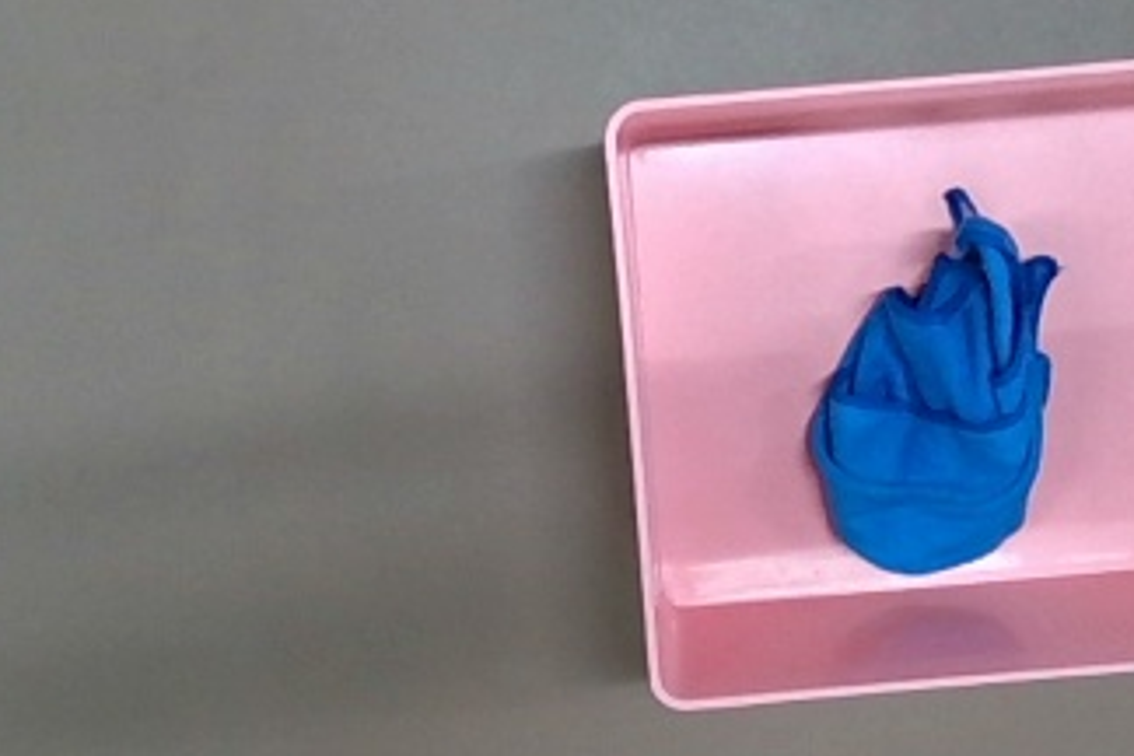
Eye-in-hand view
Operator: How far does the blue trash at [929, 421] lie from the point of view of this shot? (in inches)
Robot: Approx. 23.5 inches.
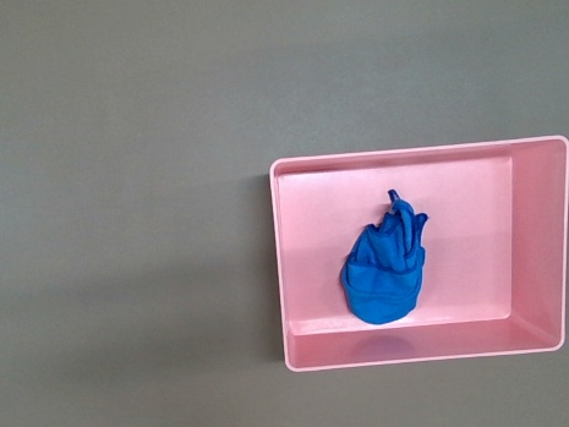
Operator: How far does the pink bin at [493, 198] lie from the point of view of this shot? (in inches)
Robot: Approx. 23.7 inches.
